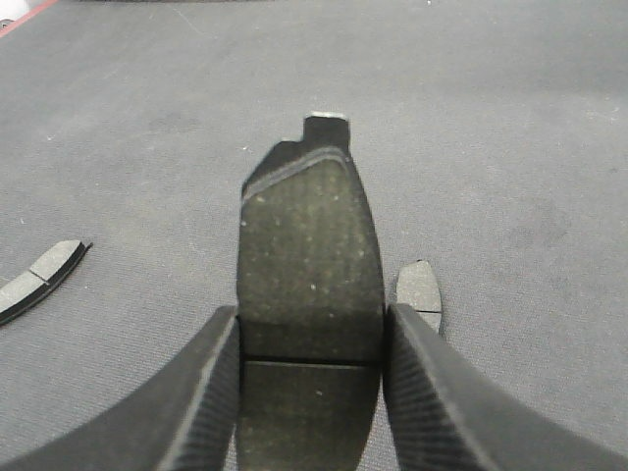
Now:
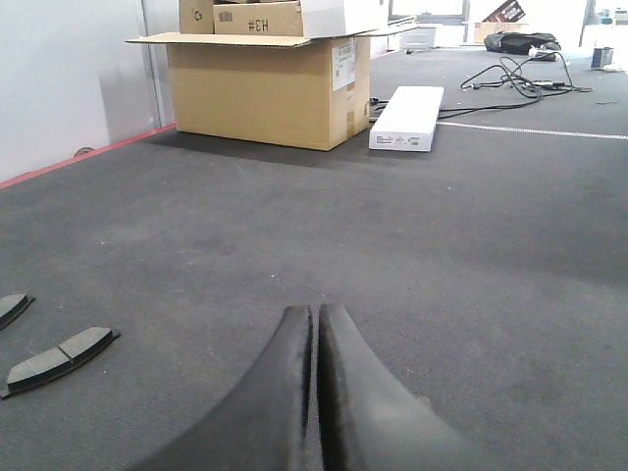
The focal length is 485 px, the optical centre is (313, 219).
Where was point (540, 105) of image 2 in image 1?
out of view
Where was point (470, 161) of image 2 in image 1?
out of view
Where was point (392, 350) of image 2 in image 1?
[383, 213]
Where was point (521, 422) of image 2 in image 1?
[525, 269]
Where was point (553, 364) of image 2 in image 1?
[556, 199]
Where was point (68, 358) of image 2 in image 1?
[42, 281]
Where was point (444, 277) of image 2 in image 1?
[431, 117]
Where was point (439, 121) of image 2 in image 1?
out of view
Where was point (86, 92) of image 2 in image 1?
out of view
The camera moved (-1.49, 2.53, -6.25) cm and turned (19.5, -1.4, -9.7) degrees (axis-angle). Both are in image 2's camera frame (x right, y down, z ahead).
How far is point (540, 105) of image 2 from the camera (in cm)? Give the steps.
In image 1: out of view, so can't triangulate
Depth ≈ 150.5 cm
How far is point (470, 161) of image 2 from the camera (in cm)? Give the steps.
In image 1: out of view, so can't triangulate
Depth ≈ 103.5 cm
